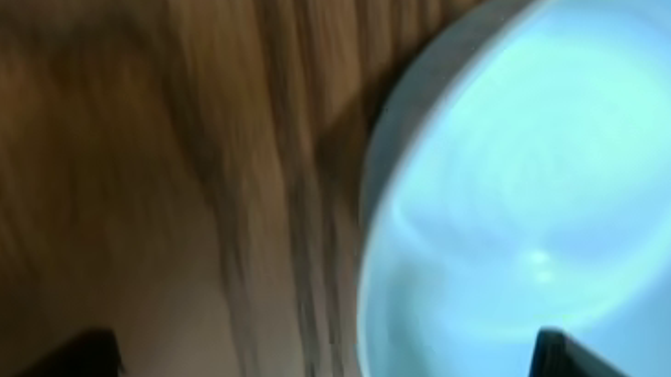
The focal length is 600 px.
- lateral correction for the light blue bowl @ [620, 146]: Right.
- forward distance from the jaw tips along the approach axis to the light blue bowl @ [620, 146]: 64 millimeters.
